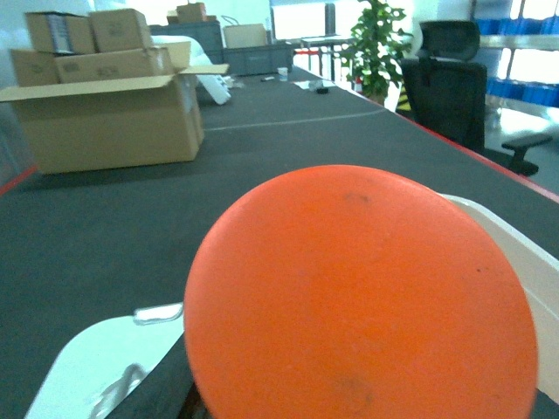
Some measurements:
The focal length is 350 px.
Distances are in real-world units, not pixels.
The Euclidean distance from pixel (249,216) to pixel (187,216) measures 27.9 inches.
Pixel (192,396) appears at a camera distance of 2.6 inches.
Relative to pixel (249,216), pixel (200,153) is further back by 41.2 inches.
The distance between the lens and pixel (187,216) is 29.6 inches.
